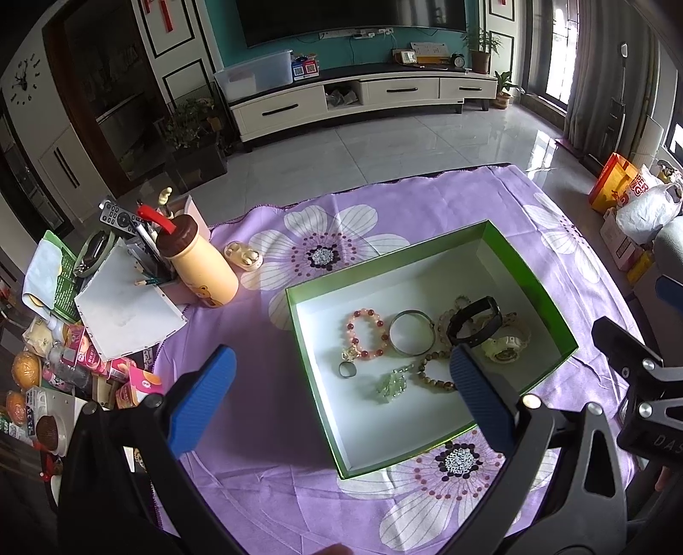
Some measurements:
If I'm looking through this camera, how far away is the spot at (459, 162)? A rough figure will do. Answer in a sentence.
The spot at (459, 162) appears at a camera distance of 50 inches.
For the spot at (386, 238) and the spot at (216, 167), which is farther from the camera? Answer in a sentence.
When the spot at (386, 238) and the spot at (216, 167) are compared by camera distance, the farther is the spot at (216, 167).
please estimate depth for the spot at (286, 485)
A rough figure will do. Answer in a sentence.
The camera sees the spot at (286, 485) at a depth of 8 inches.
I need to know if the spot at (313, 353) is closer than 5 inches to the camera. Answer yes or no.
no
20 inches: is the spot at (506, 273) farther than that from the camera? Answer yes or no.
no
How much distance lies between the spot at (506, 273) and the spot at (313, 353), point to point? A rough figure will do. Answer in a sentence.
A straight line from the spot at (506, 273) to the spot at (313, 353) would be 11 inches long.
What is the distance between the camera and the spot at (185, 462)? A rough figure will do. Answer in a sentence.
The camera is separated from the spot at (185, 462) by 9 inches.
